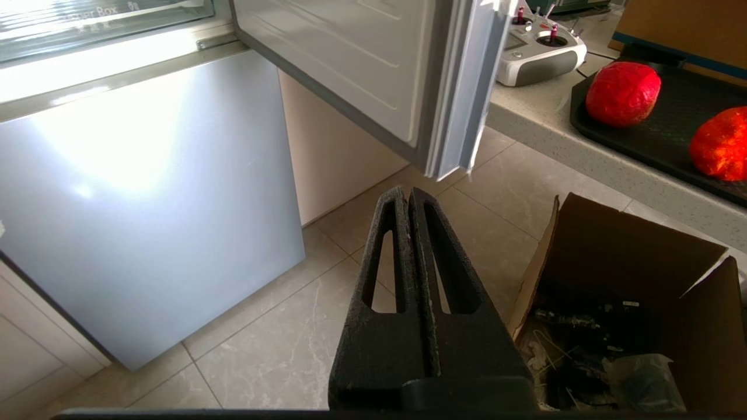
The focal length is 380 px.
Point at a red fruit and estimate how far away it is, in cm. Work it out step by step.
Location: (626, 85)
Endpoints: (612, 125), (633, 62)
Size in pixels = √((633 − 612)² + (125 − 62)²) = 66 px
Actual size ≈ 7.9 cm
Distance = focal length × actual size / size in pixels = 380 × 7.9 / 66 = 45.5 cm
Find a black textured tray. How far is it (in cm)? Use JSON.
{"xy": [696, 97], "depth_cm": 57.6}
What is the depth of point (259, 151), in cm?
95.6
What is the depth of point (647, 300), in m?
1.18
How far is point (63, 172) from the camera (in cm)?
68.4
